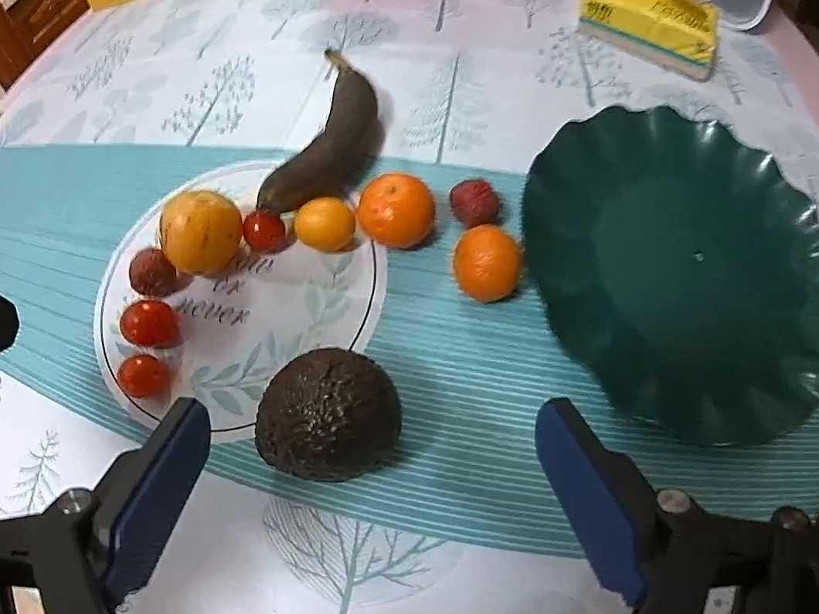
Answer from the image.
Operator: The dark red fruit at (153, 272) is not as close as the yellow tissue pack at (649, 21) to which side edge of the photo, left or right?
A. left
B. right
Robot: B
Operator: To bring the camera into contact with one of the blackened banana at (333, 144) or the dark avocado at (328, 414), which needs less travel?
A. the dark avocado
B. the blackened banana
Robot: A
Operator: If the red lychee at (475, 201) is struck on the side facing away from the dark red fruit at (153, 272), which way does it get knocked from the camera's view, left or right?
A. right
B. left
Robot: B
Operator: Which object has less sideways clearance from the picture's left border, the dark avocado at (328, 414) or the red lychee at (475, 201)?
A. the red lychee
B. the dark avocado
Robot: B
Operator: Sorting detections by x ascending, would the yellow tissue pack at (649, 21) come before or after an object sitting exactly at the image centre?
A. before
B. after
Robot: B
